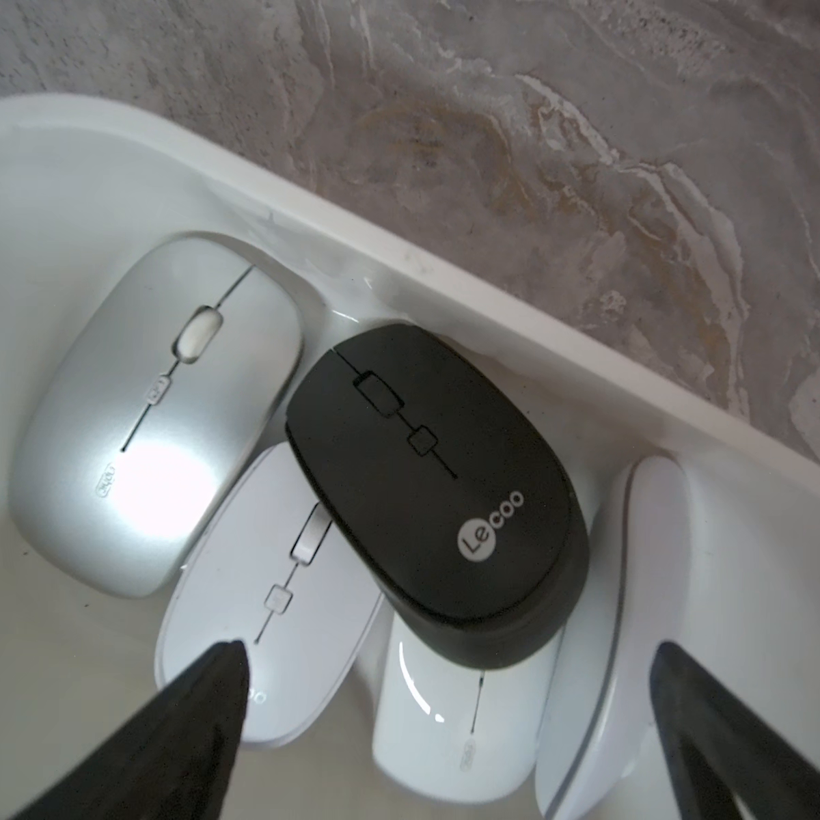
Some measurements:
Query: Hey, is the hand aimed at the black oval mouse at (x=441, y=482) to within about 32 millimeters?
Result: Yep.
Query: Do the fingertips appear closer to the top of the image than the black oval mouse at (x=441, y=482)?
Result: Nope.
